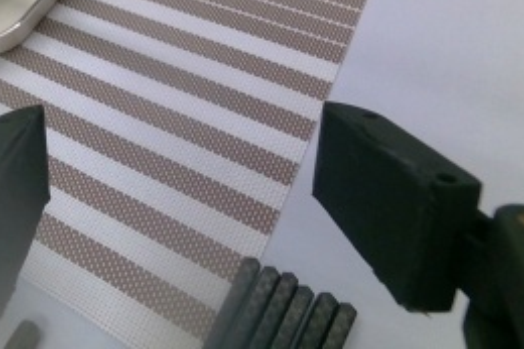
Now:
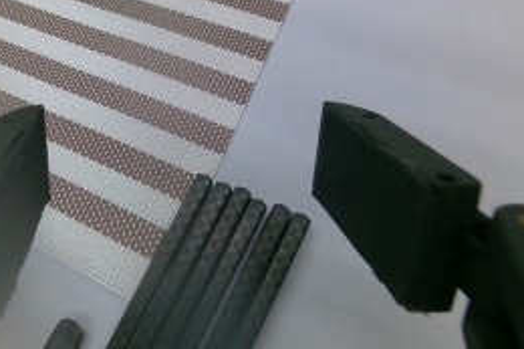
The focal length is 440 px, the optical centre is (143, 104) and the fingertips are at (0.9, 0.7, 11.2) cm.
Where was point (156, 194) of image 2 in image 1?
[187, 263]
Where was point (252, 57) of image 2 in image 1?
[297, 136]
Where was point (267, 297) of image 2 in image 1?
out of view
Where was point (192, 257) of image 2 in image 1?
[243, 341]
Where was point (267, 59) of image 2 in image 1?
[311, 139]
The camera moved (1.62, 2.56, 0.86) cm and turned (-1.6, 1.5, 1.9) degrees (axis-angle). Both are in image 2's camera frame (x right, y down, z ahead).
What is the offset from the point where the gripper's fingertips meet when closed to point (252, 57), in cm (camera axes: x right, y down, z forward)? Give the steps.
Same point in image 1: (297, 136)
Lens distortion: small
Without the rotation = (297, 136) rotated by (1.6, -1.5, -1.9) degrees = (285, 119)
Parallax in y = 119 − 57 = 62 px
Pixels from centre = 119 − 104 = 15 px
Depth = (focal length × move down − pixels from centre × move ahead) / parallax = (440 × 2.56 − 15 × 0.86) / 62 = (1126.4 − 12.9) / 62 = 1113.5 / 62 = 18.0 cm
Right of the camera = (x − centre x) × depth / focal length = (252 − 143) × 18.0 / 440 = 4.5 cm
Down from the camera = (y − centre y) × depth / focal length = (57 − 104) × 18.0 / 440 = -1.9 cm
Offset = (right, down, depth) − fingertips = (4.5, -1.9, 18.0) − (0.9, 0.7, 11.2) = (3.6, -2.6, 6.8) cm
Is that point where the fingertips would close? no
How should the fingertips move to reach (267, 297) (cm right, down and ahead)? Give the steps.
Same point in image 1: out of view, so can't triangulate
Depth ≈ 13.4 cm
Right of the camera = (x − centre x) × depth / focal length = (267 − 143) × 13.4 / 440 = 3.8 cm
Down from the camera = (y − centre y) × depth / focal length = (297 − 104) × 13.4 / 440 = 5.9 cm
Offset = (right, down, depth) − fingertips = (3.8, 5.9, 13.4) − (0.9, 0.7, 11.2) = (2.9, 5.2, 2.2) cm
Is that point where the fingertips would close? no
